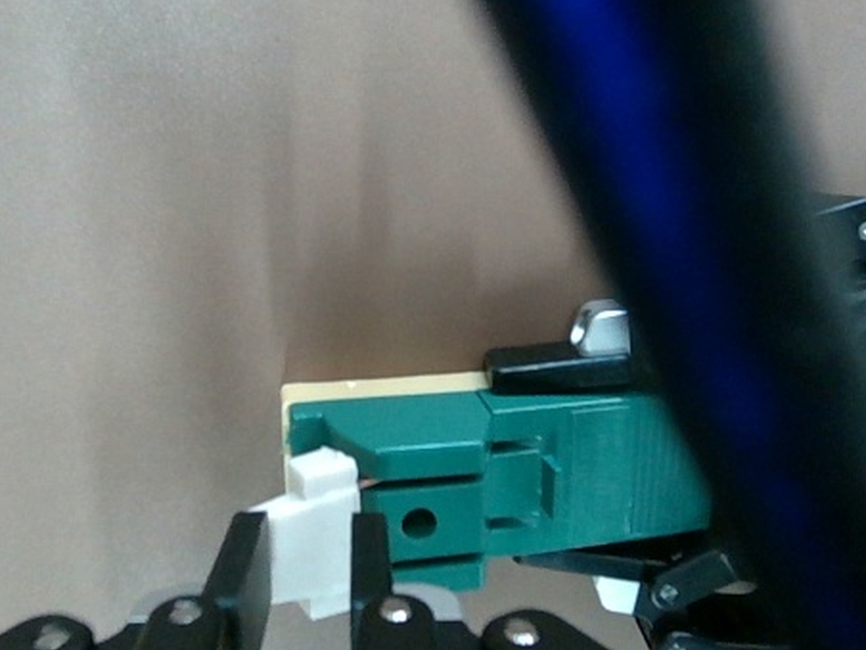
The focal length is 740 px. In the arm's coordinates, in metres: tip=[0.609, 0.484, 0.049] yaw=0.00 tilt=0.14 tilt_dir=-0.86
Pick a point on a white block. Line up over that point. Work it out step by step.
White block: pixel (307, 549)
Going straight down, the gripper lands at: (308, 560)
Error right in the image ≈ 0.000 m
Error up in the image ≈ 0.003 m
Image right, in the arm's axes = (cos(yaw), sin(yaw)) = (cos(0.00), sin(0.00)) = (1.000, 0.000)
Image up, in the arm's axes = (-sin(yaw), cos(yaw)) = (0.000, 1.000)
Move = error right × image right + error up × image up = 0.000 × (1.000, 0.000) + 0.003 × (0.000, 1.000) = (0.000, 0.003) m
Goal = tip + move = (0.609, 0.484) + (0.000, 0.003) = (0.609, 0.487) m
Length of the move = √(0.000² + 0.003²) = 0.003 m
Lined up before the move (within 0.02 m)? 0.003 < 0.02, so yes
